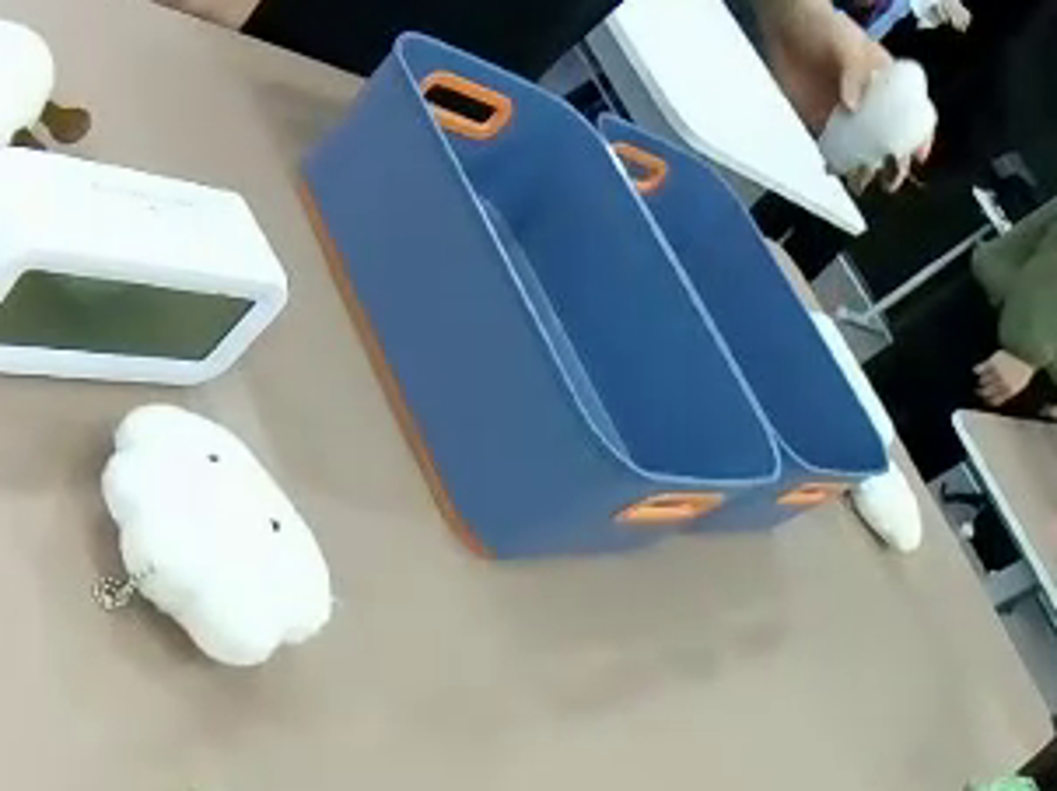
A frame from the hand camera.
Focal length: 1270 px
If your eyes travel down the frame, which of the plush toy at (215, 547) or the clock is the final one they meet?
The plush toy

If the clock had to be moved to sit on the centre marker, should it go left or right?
Right

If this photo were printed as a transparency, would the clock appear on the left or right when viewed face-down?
Right

